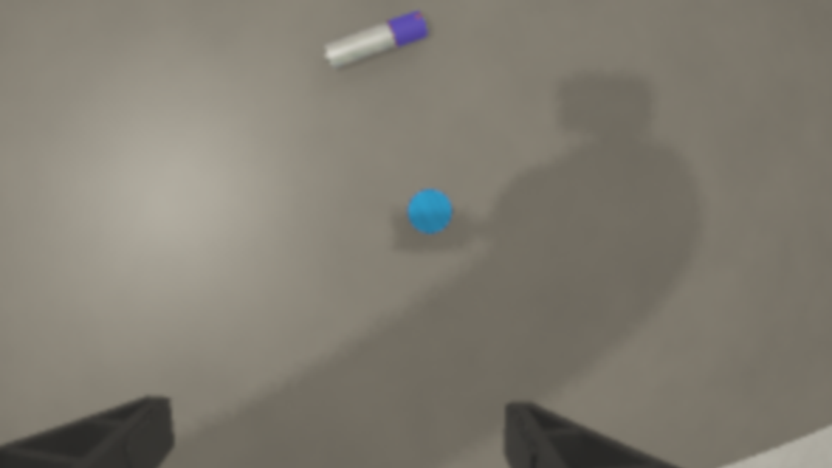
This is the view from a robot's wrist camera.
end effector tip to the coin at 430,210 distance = 20.1 centimetres
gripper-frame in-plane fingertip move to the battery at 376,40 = Right by 0.6 centimetres and up by 11.2 centimetres
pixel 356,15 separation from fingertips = 23.3 centimetres
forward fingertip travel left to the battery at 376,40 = 18.1 centimetres
